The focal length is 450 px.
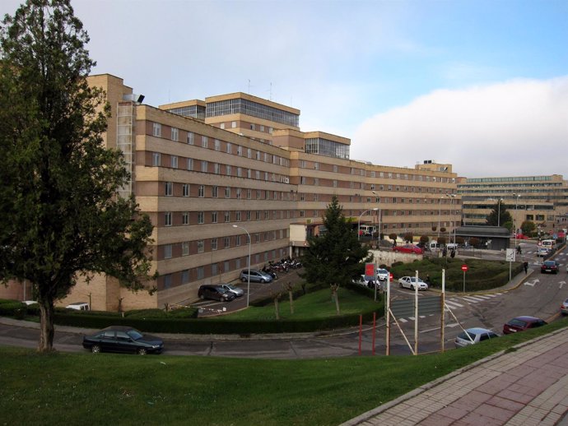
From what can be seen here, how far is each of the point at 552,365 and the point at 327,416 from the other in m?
8.81

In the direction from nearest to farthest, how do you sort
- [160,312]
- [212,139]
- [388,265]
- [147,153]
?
[160,312] → [147,153] → [212,139] → [388,265]

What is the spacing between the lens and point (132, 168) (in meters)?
40.6

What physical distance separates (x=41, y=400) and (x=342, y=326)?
2272 cm

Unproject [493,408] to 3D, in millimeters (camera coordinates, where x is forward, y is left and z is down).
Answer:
(10344, -4837, 4514)

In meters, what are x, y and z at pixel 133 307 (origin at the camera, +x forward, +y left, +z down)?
(40.09, 13.45, 8.51)

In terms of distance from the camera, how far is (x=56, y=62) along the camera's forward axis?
16344 mm

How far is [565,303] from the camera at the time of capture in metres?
35.2

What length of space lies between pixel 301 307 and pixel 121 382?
27447 mm

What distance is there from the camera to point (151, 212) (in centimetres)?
4034

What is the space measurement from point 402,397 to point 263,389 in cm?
452

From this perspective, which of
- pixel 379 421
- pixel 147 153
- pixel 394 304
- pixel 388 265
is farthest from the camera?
pixel 388 265

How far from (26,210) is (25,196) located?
0.70m

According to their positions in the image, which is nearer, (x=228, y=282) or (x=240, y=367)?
(x=240, y=367)

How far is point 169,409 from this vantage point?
1159 centimetres

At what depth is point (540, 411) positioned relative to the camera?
1029 centimetres

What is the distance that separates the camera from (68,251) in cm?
1700

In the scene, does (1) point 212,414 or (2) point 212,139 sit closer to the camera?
(1) point 212,414

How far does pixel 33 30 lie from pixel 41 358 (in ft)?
38.8

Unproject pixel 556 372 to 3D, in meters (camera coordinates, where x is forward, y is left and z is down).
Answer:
(13.43, -8.16, 4.80)

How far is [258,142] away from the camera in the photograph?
62.7m

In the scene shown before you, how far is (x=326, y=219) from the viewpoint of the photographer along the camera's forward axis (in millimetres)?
38156

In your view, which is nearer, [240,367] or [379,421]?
[379,421]
